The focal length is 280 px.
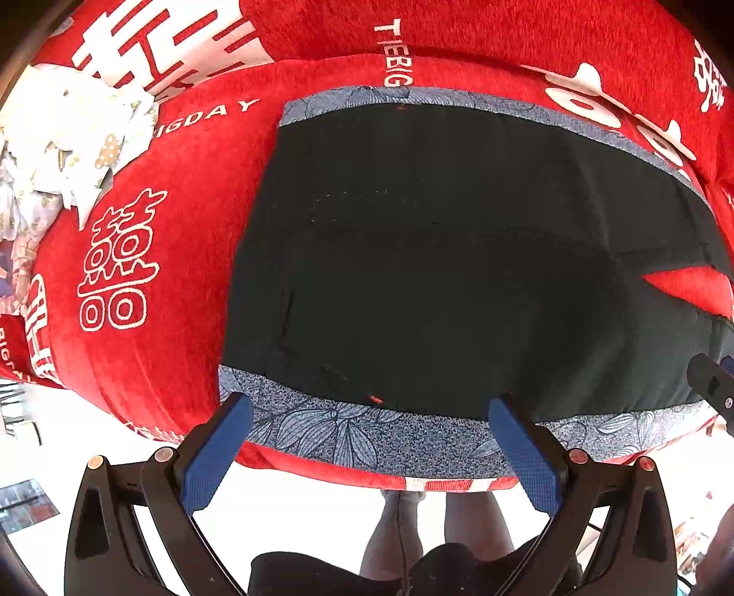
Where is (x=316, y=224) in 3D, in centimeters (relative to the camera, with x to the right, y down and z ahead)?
(-4.0, -6.6, 20.4)

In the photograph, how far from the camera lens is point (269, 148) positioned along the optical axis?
263mm

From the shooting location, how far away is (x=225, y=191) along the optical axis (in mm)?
249

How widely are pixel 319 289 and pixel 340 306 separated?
0.72 inches

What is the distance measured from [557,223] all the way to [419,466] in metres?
0.220

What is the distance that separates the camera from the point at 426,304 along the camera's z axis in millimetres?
172

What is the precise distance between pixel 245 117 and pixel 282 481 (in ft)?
3.045

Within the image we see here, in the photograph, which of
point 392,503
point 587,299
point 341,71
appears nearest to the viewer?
point 587,299

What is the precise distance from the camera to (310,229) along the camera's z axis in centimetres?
20.3

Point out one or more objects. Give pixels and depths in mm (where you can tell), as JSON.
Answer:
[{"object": "pale floral cloth", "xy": [60, 151]}, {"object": "red seat cover", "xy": [175, 239], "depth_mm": 237}]

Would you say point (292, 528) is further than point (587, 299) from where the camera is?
Yes

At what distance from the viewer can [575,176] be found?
18.6 centimetres

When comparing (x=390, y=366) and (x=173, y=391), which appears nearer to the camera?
(x=390, y=366)

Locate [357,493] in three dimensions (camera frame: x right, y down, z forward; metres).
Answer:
(-0.035, 0.535, 0.709)

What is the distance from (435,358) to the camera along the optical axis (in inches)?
6.85

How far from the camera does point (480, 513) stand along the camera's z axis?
35.7cm

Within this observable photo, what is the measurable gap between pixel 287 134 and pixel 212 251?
5.53 inches

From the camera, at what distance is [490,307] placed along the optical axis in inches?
6.50
